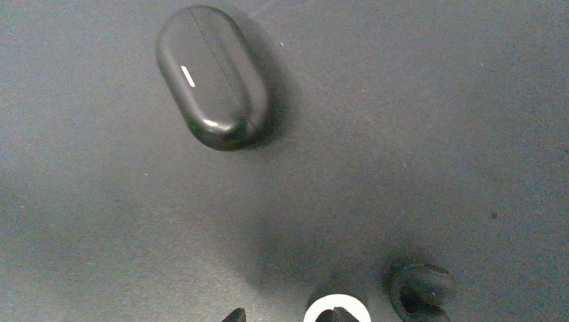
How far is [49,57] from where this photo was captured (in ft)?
0.510

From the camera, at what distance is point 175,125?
0.459 ft

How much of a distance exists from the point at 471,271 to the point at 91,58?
0.204 meters

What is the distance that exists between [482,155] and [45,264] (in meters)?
0.208

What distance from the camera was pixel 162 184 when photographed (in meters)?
0.138

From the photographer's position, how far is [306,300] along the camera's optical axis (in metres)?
0.123

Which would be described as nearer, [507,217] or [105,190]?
[507,217]

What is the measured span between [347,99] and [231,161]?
5.9cm

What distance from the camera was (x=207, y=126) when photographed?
0.115 metres

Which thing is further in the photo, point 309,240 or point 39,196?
point 39,196

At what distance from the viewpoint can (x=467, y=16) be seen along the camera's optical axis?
0.124 metres

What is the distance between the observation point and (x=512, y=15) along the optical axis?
122mm

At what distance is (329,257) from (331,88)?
74 mm

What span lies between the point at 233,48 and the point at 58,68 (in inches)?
4.18

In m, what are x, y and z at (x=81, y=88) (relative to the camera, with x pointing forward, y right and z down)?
(0.150, -0.104, -0.038)

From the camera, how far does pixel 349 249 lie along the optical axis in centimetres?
12.2

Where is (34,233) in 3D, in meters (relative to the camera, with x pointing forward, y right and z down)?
(0.145, -0.125, 0.036)

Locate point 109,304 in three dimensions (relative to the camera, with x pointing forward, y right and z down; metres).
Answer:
(0.136, -0.081, 0.067)

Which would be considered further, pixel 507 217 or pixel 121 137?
pixel 121 137

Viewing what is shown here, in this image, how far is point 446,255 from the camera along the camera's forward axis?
11.6 centimetres

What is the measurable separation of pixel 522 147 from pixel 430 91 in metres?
0.042
